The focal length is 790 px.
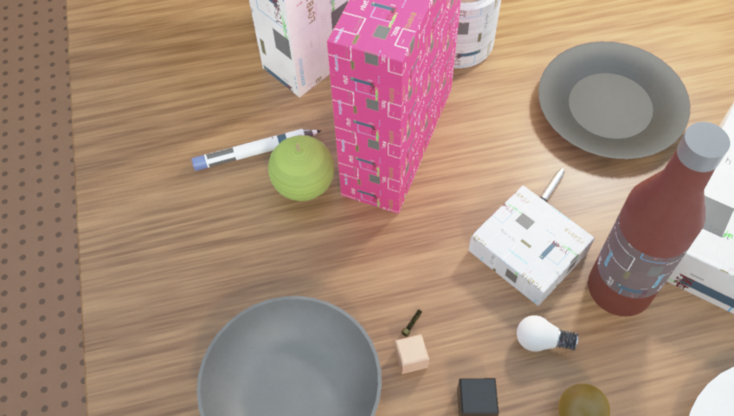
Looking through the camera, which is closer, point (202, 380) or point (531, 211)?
point (202, 380)

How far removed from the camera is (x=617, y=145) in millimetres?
798

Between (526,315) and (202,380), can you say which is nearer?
(202,380)

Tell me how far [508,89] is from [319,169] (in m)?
0.243

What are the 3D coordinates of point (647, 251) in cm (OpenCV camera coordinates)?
(21.9, 3.4, 61.2)

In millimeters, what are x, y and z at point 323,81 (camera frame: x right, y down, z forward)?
(-48, -138, 863)

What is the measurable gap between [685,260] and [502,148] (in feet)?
0.704

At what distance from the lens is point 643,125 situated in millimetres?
818

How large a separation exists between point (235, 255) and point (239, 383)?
0.428 ft

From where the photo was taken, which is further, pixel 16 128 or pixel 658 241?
pixel 16 128

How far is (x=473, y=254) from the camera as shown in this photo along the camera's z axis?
0.747 meters

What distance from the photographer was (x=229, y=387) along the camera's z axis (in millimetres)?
675

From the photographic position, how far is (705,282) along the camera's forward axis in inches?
27.53

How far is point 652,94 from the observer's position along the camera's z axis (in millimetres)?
836

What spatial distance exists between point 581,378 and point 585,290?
85 mm

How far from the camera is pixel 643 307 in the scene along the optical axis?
2.302 feet

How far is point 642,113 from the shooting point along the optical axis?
0.825m
